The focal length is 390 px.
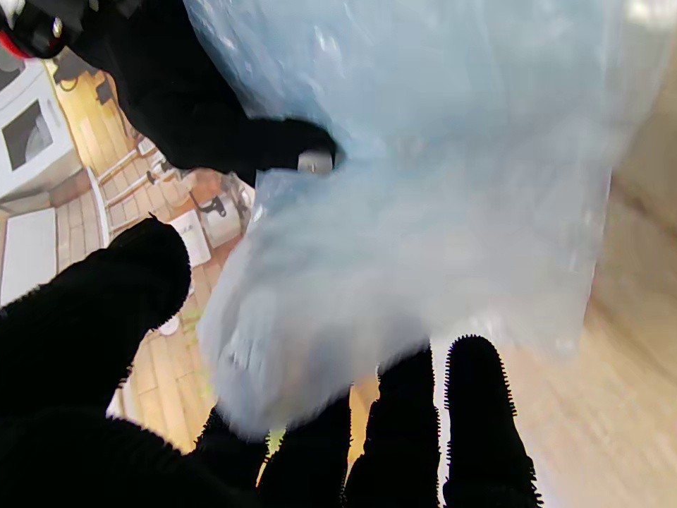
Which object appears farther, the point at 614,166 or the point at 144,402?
the point at 144,402

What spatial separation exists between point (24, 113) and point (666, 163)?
1069mm

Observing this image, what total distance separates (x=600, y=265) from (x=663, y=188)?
49 mm

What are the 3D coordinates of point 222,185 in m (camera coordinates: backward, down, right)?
(-0.653, -0.117, -0.201)

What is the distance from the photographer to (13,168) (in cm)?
75.6

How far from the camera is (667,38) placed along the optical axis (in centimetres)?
9.0

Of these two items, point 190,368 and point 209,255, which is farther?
point 209,255

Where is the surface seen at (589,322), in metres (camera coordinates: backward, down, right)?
(-0.181, 0.030, 0.110)

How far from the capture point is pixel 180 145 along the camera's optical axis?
16.0cm

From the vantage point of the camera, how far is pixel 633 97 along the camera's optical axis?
4.12 inches

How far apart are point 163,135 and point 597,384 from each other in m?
0.24

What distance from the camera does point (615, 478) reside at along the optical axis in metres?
0.24

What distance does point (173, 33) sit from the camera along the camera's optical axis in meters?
0.15

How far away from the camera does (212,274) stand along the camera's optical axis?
0.59m

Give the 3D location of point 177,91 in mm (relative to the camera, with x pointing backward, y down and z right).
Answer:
(-157, -68, -68)

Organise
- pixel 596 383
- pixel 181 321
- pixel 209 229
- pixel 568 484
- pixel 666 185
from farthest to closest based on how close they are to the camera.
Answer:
pixel 209 229, pixel 181 321, pixel 568 484, pixel 596 383, pixel 666 185

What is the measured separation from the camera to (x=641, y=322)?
14.6 centimetres

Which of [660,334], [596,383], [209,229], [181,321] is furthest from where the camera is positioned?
[209,229]

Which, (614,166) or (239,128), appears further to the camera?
(239,128)

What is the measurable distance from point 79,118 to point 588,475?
957 millimetres

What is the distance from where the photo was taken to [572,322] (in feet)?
0.61

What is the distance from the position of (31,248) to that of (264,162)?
73.7cm

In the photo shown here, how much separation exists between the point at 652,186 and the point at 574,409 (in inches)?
7.37
